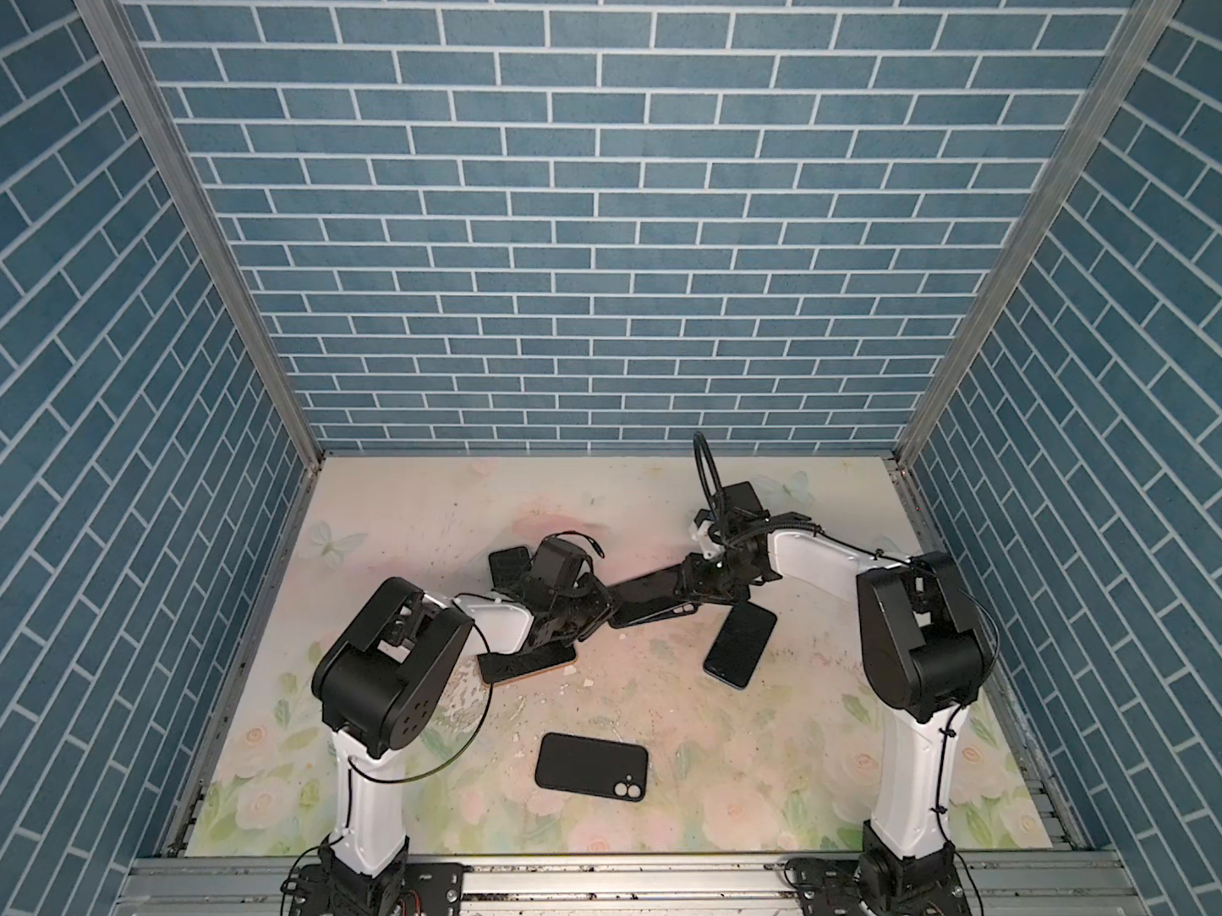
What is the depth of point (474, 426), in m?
1.220
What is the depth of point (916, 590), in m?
0.604
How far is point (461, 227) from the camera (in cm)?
92.3
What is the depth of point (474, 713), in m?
0.904
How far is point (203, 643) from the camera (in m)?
0.922
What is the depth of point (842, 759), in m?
0.864
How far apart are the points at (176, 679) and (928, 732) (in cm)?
92.5
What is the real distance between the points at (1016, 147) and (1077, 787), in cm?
87.2
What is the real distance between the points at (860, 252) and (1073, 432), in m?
0.393
